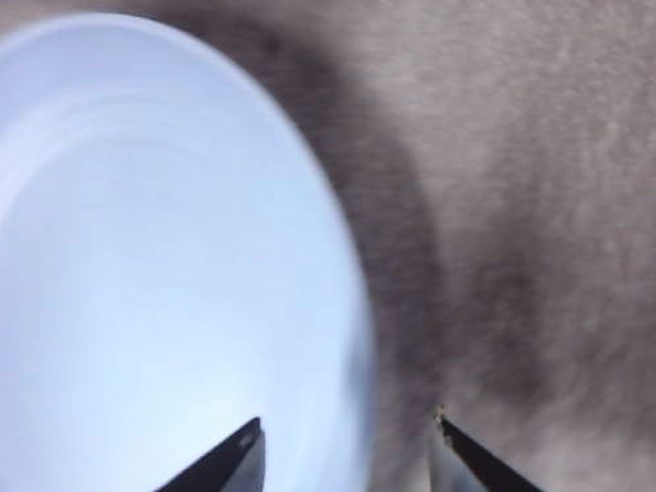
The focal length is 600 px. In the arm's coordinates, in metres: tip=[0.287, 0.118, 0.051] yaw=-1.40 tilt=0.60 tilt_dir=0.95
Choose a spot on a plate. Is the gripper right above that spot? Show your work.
Plate: at (141, 282)
Spot straight below the gripper: (415, 436)
Offset right in the picture: about -0.088 m
Offset up in the picture: about 0.042 m
Picture right, in the arm's axes = (cos(yaw), sin(yaw)) = (cos(-1.40), sin(-1.40)) = (0.170, -0.985)
Picture up, in the arm's axes = (-sin(yaw), cos(yaw)) = (0.985, 0.170)
Move = offset right * picture right + offset up * picture up = -0.088 * (0.170, -0.985) + 0.042 * (0.985, 0.170) = (0.026, 0.094) m
New position = tip + move = (0.287, 0.118) + (0.026, 0.094) = (0.313, 0.212) m
Distance to move = sqrt(0.026^2 + 0.094^2) = 0.098 m
Lined up (within 0.02 m)? 0.098 >= 0.02, so no
